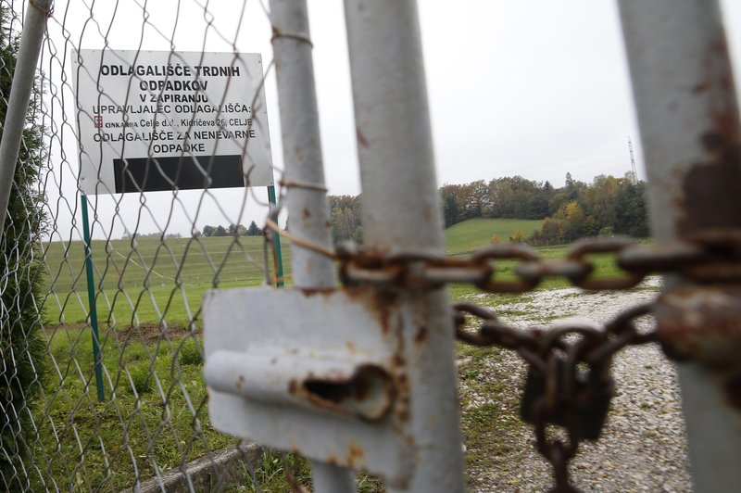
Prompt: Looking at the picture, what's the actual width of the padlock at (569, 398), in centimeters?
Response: 5.1 cm

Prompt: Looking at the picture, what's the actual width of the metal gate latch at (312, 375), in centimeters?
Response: 15.4 cm

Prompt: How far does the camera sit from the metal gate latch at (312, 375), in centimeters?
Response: 39.6 cm

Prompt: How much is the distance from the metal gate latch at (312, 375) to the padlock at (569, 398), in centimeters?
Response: 15.4 cm

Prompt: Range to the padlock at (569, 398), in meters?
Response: 0.369 m

